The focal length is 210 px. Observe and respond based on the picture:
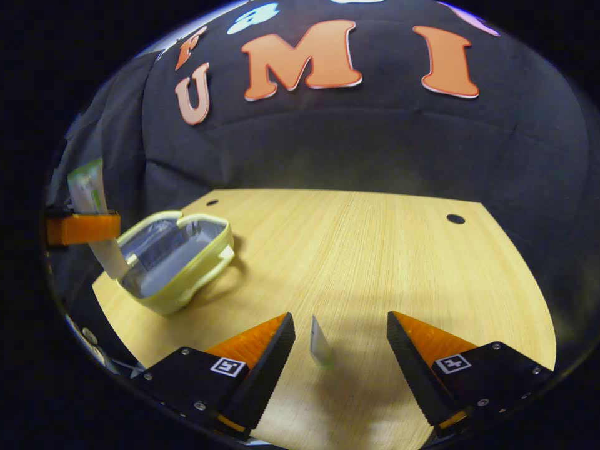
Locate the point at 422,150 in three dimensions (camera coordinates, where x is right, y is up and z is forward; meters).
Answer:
(0.331, 0.245, 0.448)

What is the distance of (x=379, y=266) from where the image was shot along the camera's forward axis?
0.33m

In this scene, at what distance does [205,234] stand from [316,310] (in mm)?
374

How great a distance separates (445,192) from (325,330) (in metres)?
0.57

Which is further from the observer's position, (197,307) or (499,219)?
(499,219)

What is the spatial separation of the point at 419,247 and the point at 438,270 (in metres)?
0.07

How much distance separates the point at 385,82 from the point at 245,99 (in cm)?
42.4

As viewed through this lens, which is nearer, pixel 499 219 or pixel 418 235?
pixel 418 235

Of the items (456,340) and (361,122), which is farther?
(361,122)

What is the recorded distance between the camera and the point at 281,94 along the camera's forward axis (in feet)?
1.55

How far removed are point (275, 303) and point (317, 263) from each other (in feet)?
0.39

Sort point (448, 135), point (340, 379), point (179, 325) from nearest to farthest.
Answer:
point (340, 379), point (179, 325), point (448, 135)

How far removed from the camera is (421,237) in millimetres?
375

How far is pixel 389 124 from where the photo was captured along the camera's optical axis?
0.44m

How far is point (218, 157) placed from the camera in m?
0.73

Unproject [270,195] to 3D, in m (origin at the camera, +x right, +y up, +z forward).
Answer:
(-0.109, 0.120, 0.709)

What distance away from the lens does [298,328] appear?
0.821 ft

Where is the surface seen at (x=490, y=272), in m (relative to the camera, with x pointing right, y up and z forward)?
(0.351, -0.101, 0.237)

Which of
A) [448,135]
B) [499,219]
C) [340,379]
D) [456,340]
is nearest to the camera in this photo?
[456,340]

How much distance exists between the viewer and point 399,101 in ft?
1.24

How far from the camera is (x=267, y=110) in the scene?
526 mm

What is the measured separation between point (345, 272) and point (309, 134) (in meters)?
0.46

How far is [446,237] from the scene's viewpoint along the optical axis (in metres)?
0.35
